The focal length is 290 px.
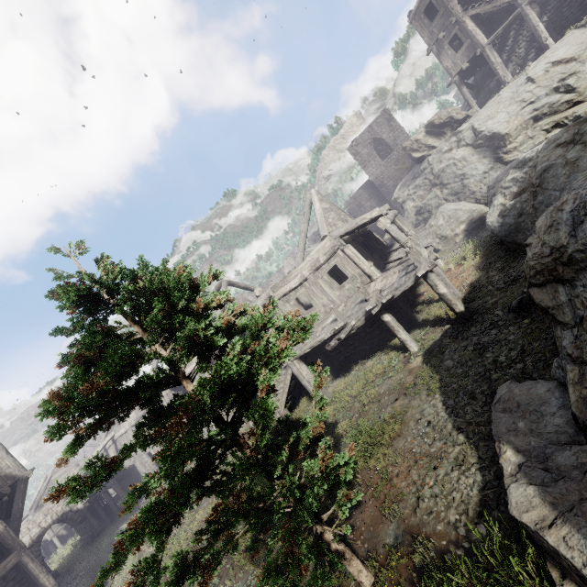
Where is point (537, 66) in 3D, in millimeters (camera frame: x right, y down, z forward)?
(13279, -12333, 15945)

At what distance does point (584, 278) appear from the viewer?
4.68 meters

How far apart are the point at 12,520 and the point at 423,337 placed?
21.7m

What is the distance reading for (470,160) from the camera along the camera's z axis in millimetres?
18219

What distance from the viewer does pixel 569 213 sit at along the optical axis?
16.7 ft

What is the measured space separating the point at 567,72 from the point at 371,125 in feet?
72.1

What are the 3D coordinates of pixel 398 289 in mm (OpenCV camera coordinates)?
(3894, -153, 10883)

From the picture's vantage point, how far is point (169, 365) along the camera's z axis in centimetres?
522

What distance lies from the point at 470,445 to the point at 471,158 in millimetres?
18118

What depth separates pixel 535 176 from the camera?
411 inches

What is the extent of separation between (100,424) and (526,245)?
29.3 feet

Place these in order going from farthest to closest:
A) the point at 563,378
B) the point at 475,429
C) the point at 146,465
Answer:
the point at 146,465 > the point at 475,429 > the point at 563,378

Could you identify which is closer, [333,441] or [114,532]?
[333,441]

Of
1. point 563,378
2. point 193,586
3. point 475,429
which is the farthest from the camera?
point 193,586

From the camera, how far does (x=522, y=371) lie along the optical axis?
684 centimetres

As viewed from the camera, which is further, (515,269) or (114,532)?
(114,532)

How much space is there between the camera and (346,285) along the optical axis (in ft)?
45.8

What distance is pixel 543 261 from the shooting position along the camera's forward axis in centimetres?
551

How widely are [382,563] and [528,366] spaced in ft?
17.2

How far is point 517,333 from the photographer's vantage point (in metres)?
7.98

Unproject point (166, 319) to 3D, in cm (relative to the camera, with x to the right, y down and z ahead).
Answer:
(-211, 43, 487)

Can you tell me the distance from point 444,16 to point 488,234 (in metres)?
16.5

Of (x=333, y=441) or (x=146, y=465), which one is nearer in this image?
(x=333, y=441)
